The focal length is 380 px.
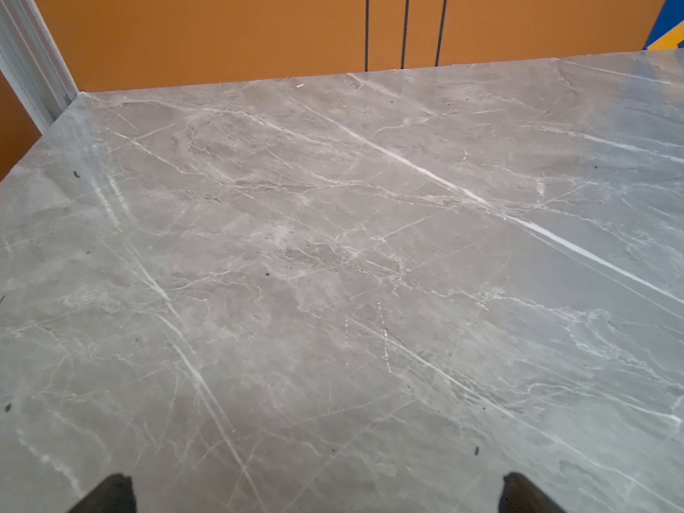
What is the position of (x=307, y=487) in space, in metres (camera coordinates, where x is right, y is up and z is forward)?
(-0.015, -0.090, 0.152)

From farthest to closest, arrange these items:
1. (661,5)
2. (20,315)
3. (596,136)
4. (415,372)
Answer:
(661,5) → (596,136) → (20,315) → (415,372)

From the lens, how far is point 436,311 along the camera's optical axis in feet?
0.69

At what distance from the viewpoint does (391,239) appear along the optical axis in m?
0.25

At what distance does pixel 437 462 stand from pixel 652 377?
109mm

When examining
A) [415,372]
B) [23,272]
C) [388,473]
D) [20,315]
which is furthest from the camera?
[23,272]

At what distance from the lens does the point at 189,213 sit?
27.2cm

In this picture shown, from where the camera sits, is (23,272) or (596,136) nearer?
(23,272)

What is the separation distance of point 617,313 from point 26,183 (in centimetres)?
42.9

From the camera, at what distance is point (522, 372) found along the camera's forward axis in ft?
0.61

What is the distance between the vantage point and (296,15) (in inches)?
14.97

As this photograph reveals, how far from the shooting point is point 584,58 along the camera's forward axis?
40.9 centimetres

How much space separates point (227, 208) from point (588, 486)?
24.8 cm

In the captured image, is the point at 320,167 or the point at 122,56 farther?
the point at 122,56

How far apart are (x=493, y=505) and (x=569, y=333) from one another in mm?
93

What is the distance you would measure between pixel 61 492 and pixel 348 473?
0.407 feet

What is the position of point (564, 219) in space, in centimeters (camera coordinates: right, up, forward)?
(14.1, 2.1, 25.4)

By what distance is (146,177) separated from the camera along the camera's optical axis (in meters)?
0.30

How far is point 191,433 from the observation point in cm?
16.7

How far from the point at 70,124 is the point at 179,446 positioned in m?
0.35

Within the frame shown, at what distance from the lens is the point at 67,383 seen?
0.606ft

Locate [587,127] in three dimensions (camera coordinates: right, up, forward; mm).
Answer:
(196, 96, 326)

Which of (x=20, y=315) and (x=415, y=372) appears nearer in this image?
(x=415, y=372)
